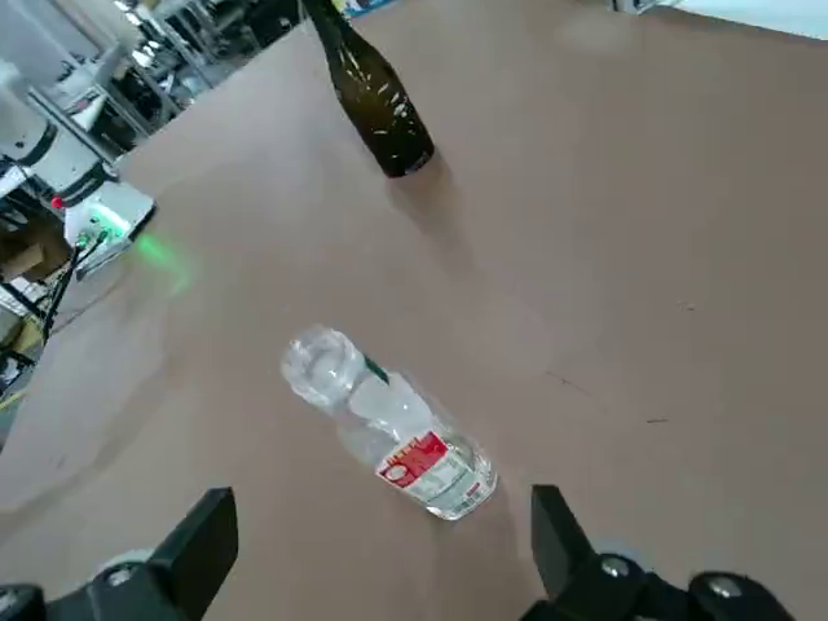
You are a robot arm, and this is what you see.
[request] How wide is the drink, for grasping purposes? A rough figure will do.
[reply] 56 mm
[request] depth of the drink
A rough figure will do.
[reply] 297 mm
